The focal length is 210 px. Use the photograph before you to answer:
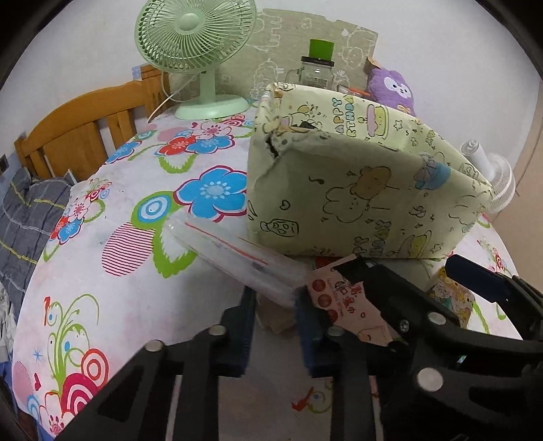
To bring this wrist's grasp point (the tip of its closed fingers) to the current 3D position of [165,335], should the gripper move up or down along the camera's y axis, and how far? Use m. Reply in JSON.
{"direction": "down", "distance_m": 0.029}

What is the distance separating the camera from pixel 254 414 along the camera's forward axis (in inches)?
3.41

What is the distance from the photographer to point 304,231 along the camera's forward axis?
0.415ft

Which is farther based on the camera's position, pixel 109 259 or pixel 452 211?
pixel 109 259

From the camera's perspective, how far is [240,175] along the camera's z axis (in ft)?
0.736

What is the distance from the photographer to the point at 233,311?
0.092 metres

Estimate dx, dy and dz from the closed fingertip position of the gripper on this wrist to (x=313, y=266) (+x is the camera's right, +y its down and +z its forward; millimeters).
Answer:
(29, -13, 21)

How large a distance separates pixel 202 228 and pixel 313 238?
88 mm

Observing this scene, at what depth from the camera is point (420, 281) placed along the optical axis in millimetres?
150

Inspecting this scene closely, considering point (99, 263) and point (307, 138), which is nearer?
point (307, 138)

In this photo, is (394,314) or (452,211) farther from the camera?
(452,211)

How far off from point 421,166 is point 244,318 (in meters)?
0.117

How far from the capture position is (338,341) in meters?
0.069

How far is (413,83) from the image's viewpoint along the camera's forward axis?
0.404 metres

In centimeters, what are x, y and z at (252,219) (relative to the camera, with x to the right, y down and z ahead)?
(-1.3, -1.1, 12.7)

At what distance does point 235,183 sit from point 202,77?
1.074ft

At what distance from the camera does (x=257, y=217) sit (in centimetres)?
12.3

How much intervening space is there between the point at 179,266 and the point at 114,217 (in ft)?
0.354

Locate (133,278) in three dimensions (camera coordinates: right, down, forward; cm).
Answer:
(-10.9, 3.2, 13.4)

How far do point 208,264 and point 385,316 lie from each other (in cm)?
12.3

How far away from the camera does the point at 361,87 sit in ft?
1.462

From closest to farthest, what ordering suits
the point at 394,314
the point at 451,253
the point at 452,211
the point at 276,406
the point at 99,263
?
the point at 394,314 < the point at 276,406 < the point at 452,211 < the point at 99,263 < the point at 451,253

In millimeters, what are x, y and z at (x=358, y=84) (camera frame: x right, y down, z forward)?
(239, -433, 439)

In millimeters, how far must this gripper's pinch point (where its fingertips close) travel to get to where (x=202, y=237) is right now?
69

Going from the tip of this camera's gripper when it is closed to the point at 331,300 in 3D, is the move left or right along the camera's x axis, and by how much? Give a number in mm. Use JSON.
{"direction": "right", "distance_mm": 35}

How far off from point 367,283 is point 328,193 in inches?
1.94

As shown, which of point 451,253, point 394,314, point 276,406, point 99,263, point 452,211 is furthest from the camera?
point 451,253
